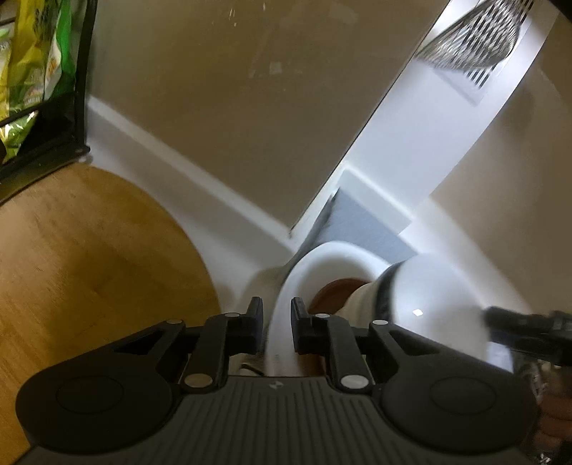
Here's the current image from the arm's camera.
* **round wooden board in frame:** Yes.
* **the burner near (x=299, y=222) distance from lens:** Not in this picture.
